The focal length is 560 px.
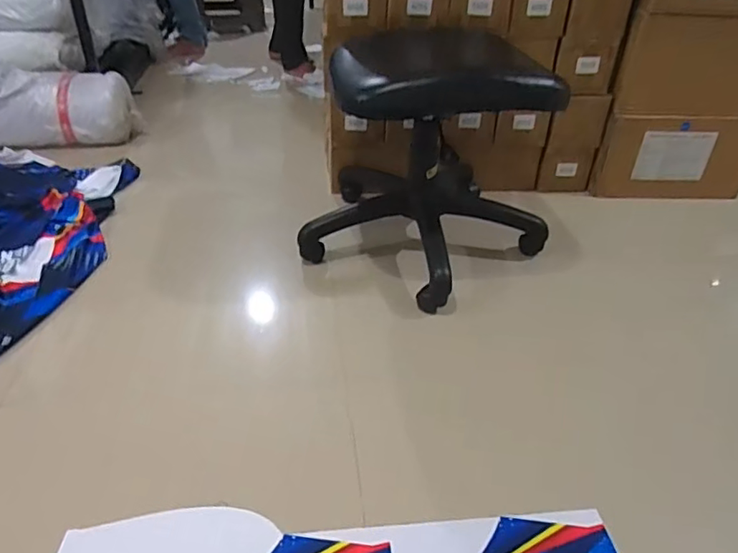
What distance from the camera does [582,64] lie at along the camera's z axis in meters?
1.40

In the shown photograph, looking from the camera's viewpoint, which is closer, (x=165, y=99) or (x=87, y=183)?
(x=87, y=183)

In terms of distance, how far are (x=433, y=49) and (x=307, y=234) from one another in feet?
1.83

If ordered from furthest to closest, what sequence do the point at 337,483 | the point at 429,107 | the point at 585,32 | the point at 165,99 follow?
the point at 165,99, the point at 585,32, the point at 429,107, the point at 337,483

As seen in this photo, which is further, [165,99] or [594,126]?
[165,99]

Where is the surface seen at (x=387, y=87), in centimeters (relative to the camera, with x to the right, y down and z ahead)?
(3.3, -34.2, 101.7)

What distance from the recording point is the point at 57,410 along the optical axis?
3.225 feet

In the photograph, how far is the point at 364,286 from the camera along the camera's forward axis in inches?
51.01

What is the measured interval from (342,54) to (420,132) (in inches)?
9.68

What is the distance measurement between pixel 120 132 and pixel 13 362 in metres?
1.07

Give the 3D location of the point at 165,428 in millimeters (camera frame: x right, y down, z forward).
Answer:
(-347, 259, 964)

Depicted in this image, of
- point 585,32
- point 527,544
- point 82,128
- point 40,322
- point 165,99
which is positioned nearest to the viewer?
point 527,544

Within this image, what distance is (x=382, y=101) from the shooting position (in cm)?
101.7

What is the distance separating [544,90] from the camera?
100.4cm

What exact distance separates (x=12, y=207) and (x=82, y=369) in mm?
672

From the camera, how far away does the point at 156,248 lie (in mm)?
1420

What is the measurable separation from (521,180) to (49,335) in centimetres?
124.0

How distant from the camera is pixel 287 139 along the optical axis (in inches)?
99.68

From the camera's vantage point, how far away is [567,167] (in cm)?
157.3

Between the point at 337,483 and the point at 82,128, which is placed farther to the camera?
the point at 82,128

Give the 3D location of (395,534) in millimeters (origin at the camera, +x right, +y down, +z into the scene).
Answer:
(38, 364, 798)

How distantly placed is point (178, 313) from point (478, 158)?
0.91 metres

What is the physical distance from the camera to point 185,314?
1184mm
